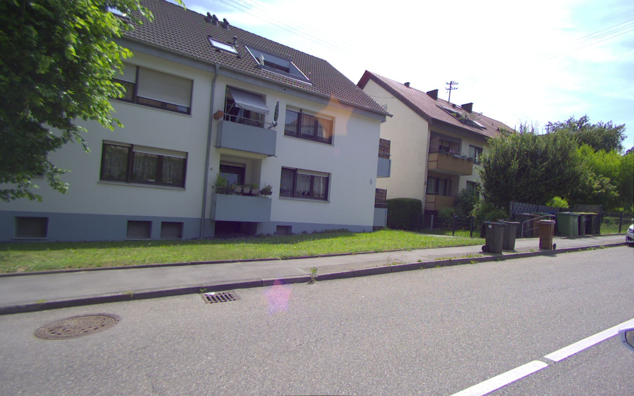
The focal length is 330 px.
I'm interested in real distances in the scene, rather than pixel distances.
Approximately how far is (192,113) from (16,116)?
6001 mm

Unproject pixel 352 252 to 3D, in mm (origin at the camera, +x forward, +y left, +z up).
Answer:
(8038, -828, -1237)

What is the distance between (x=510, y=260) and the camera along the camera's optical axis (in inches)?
325

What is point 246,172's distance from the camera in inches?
578

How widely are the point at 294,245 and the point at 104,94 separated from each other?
18.3ft

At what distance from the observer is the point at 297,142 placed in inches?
578

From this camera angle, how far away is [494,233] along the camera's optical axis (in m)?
9.79

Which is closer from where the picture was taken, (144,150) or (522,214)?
(144,150)

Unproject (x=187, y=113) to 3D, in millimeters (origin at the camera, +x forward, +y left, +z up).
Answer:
(12084, 4890, 3117)

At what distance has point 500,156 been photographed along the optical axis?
1824cm

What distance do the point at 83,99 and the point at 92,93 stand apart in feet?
2.66

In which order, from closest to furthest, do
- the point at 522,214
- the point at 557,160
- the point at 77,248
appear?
the point at 77,248 → the point at 522,214 → the point at 557,160

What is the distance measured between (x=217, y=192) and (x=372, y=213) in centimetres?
887

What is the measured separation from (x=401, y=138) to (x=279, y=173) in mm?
12342

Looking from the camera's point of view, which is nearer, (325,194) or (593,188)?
(325,194)

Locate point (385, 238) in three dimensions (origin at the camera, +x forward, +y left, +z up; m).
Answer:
(10.40, -2.10, -1.16)

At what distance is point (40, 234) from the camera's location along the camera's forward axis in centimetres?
928

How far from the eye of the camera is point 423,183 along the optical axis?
22.1m

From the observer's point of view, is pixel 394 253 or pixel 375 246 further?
pixel 375 246

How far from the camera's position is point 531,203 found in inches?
670

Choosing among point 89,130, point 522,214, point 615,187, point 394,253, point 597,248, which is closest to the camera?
point 394,253

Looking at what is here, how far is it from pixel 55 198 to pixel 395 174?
773 inches

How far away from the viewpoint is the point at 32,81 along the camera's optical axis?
5981 millimetres
